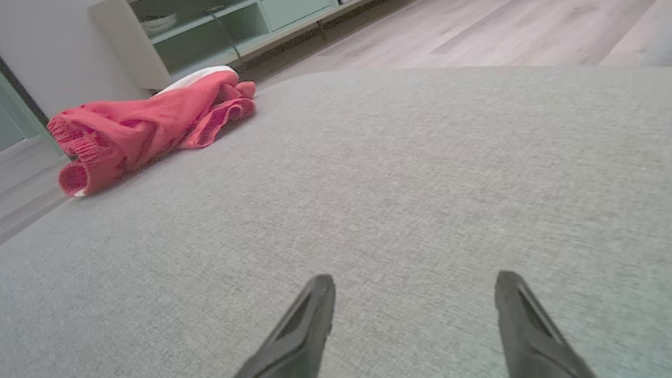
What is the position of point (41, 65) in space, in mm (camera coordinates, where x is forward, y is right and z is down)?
(1869, -1161, -481)

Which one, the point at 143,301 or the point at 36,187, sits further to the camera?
the point at 36,187

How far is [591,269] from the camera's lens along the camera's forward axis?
0.423ft

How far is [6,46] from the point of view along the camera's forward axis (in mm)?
1789

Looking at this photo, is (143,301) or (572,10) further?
(572,10)

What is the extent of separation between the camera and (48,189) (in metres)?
1.774

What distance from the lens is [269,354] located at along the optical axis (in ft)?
0.264

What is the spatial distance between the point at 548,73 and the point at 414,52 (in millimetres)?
1589

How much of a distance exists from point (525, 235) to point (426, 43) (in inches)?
74.05

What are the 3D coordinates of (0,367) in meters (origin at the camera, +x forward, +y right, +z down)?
(0.247, -0.195, 0.104)

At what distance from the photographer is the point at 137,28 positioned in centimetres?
177.9

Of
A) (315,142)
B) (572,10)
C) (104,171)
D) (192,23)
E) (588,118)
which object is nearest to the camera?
(588,118)

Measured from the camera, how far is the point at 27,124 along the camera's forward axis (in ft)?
9.070

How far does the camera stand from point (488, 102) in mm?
278

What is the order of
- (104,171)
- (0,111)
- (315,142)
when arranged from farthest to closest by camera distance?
1. (0,111)
2. (104,171)
3. (315,142)

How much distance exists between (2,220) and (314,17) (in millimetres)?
1615

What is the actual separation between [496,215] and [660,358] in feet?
0.287

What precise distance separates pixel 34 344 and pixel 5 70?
1.966m

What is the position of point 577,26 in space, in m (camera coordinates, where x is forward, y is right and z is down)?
(1.489, 0.921, -0.631)

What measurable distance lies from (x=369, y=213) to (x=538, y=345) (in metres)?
0.142

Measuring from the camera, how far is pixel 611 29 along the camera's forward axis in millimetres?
1354

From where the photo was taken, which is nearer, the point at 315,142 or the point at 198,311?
the point at 198,311

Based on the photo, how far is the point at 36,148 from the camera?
8.152ft
